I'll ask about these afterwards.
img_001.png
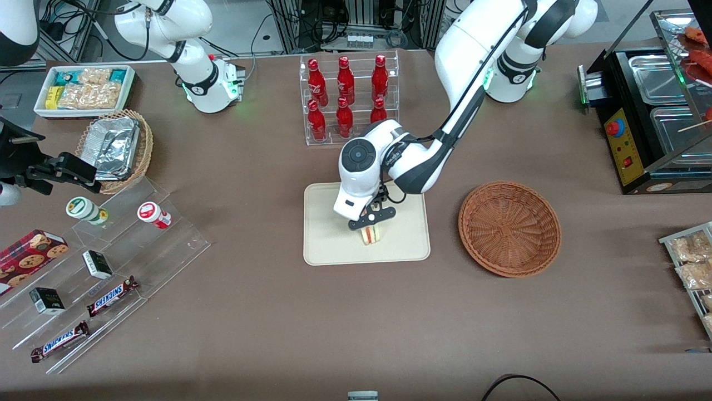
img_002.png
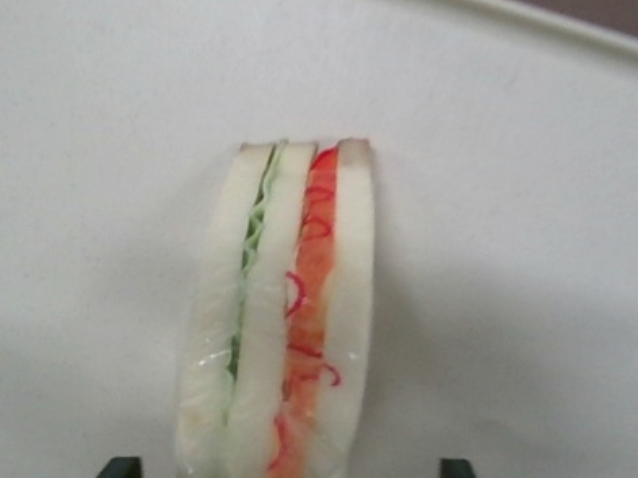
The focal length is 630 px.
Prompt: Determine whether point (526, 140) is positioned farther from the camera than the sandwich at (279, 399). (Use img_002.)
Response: yes

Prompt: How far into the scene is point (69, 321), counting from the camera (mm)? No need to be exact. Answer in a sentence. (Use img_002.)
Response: That's 237mm.

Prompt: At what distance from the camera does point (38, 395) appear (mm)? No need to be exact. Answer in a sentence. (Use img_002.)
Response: The depth is 242mm.

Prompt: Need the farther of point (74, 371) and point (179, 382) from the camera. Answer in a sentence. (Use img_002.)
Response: That's point (74, 371).

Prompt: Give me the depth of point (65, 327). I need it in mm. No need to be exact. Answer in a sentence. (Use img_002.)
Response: The depth is 237mm.

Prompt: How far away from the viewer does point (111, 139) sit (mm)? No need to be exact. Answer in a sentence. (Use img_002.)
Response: That's 226mm.

